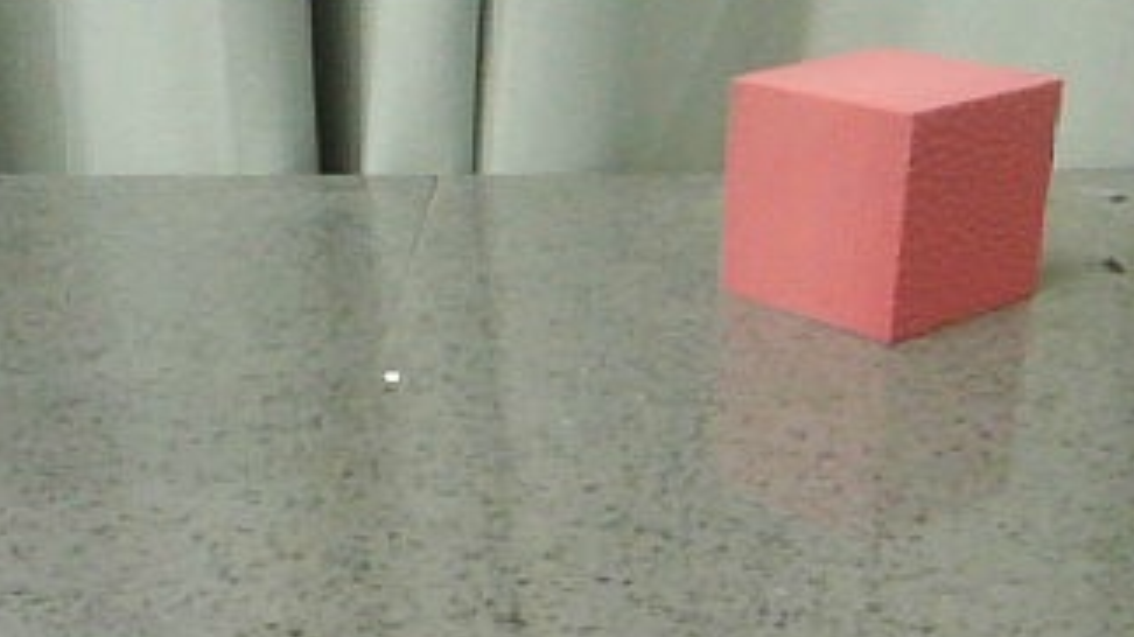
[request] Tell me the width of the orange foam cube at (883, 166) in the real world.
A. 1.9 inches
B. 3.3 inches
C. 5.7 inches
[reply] B
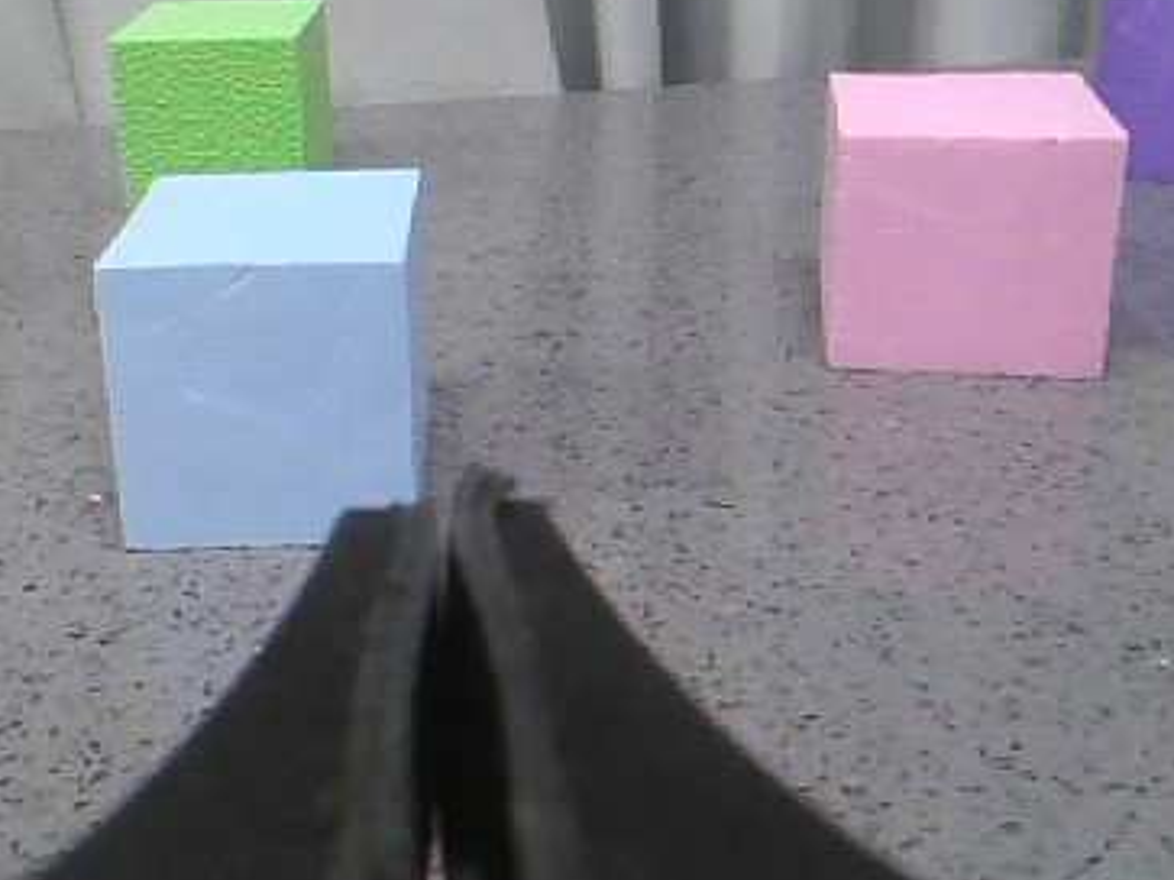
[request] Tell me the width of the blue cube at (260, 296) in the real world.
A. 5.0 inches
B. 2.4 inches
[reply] B
